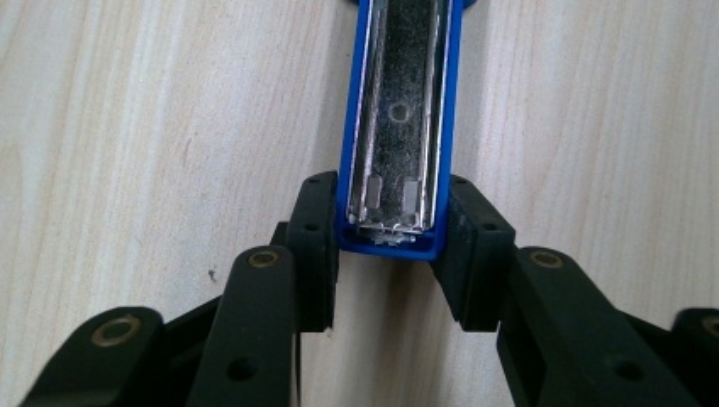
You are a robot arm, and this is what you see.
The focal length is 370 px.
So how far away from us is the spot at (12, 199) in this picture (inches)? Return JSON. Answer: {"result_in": 4.7}
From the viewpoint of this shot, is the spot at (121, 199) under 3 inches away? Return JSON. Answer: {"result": false}
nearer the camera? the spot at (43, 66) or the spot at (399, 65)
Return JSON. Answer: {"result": "spot at (399, 65)"}
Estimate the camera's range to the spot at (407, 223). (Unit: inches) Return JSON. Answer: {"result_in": 3.5}
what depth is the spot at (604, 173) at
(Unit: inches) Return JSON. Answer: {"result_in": 4.6}
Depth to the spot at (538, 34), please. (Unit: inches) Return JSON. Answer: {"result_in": 4.8}
